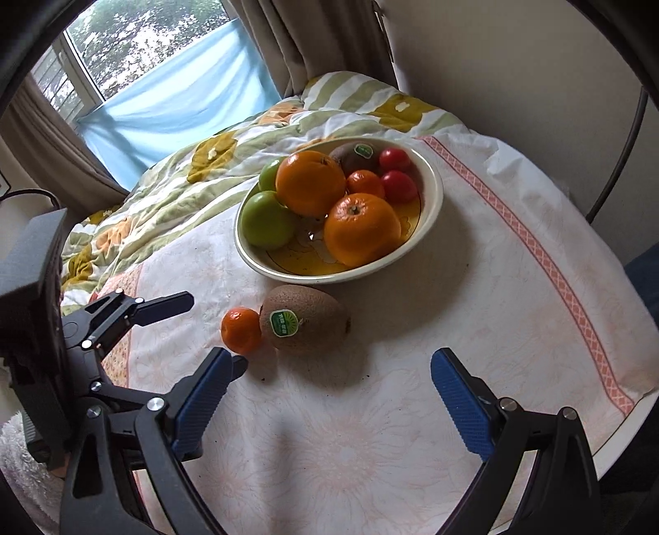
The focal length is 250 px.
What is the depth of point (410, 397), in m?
0.148
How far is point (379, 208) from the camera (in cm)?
17.1
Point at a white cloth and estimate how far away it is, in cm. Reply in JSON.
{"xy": [349, 441], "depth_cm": 14.3}
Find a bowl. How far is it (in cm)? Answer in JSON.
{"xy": [305, 251], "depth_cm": 22.8}
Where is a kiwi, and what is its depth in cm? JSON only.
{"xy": [303, 320], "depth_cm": 15.7}
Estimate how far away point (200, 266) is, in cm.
27.0
